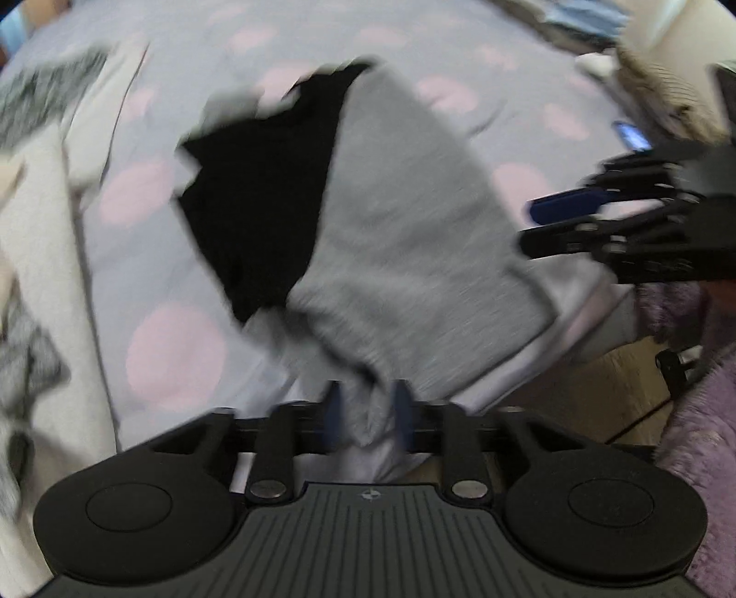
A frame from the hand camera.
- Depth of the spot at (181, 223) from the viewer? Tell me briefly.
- Somewhere near 22.3 centimeters.
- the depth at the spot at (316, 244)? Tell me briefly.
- Approximately 20.2 centimeters.
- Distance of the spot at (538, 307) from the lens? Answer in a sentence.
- It's about 21.9 centimeters away.
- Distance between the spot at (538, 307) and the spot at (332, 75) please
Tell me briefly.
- roughly 25.0 centimeters
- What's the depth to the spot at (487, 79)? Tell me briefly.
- About 34.7 centimeters from the camera.
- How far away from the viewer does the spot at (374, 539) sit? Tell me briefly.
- 4.8 centimeters from the camera.
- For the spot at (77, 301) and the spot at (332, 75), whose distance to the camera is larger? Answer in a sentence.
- The spot at (332, 75) is deeper.
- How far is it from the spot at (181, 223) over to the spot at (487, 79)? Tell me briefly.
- 38.5 centimeters
